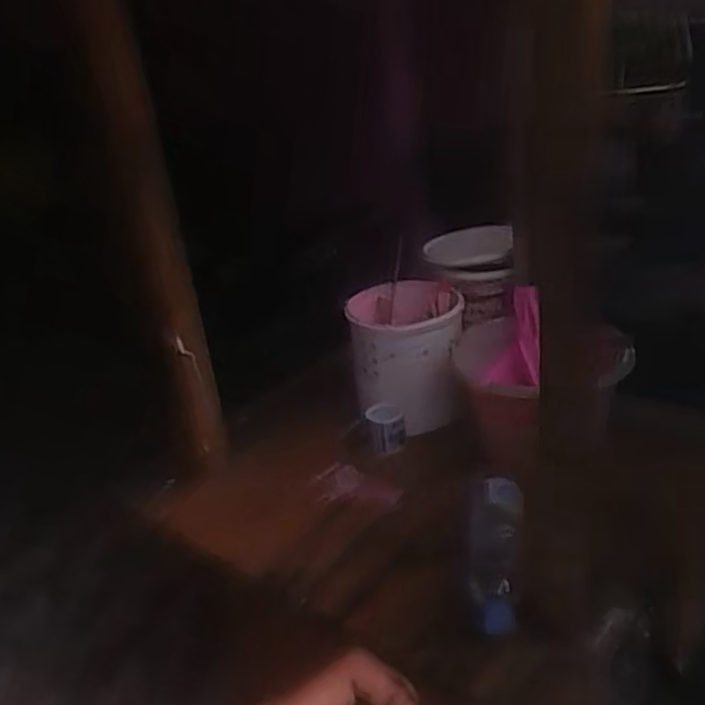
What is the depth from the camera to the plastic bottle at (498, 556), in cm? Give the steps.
Edge pixels: (497, 476), (488, 635)
Real span across the line of sight ≈ 18.3 cm
Span in the image = √((497 − 488)² + (635 − 476)²) = 159 px
Focal length ≈ 750 px
Distance = focal length × real span ÷ span in the image = 750 × 18.3 ÷ 159 = 86.3 cm
